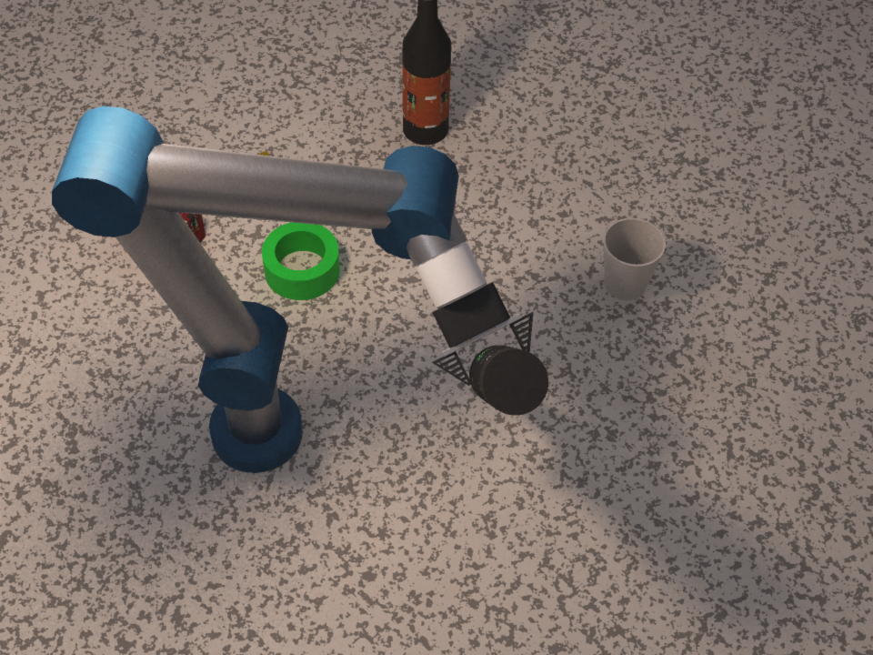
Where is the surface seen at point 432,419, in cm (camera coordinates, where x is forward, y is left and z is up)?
(193.3, 0.6, -13.1)

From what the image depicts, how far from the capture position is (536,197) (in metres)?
2.180

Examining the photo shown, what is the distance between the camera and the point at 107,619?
1749 millimetres

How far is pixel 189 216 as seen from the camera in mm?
2051

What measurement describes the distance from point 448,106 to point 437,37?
158mm

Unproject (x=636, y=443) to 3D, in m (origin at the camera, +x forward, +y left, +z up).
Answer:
(1.916, -0.280, -0.163)

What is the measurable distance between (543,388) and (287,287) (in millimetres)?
591

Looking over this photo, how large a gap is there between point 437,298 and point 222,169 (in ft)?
1.058

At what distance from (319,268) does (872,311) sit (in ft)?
2.736

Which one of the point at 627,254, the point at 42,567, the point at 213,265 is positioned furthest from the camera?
the point at 627,254

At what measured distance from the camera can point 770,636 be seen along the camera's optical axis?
5.747 feet

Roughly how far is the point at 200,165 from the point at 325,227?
0.567 metres

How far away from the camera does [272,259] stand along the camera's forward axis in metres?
2.035

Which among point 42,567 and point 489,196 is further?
point 489,196

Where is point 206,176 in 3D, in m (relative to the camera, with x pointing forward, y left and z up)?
(1.515, 0.255, 0.167)

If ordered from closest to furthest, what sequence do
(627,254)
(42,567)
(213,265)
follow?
1. (213,265)
2. (42,567)
3. (627,254)

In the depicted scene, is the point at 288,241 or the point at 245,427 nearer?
the point at 245,427

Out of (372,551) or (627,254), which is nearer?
(372,551)

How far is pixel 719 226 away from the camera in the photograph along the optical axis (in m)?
2.151

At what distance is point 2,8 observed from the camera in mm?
2416

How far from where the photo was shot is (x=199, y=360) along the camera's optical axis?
6.513 ft

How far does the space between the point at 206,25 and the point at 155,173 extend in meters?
0.991

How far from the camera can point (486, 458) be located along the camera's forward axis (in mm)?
1898
